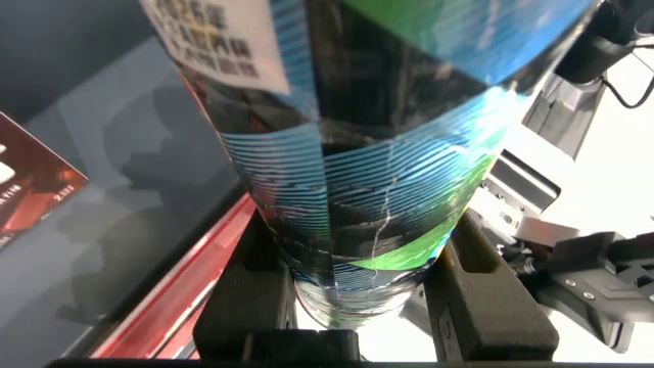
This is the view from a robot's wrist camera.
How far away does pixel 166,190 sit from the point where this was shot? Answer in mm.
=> 198 mm
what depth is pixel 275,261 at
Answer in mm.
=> 85 mm
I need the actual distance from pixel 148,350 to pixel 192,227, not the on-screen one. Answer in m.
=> 0.08 m
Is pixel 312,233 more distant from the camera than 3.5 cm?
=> Yes
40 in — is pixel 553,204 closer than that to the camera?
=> Yes
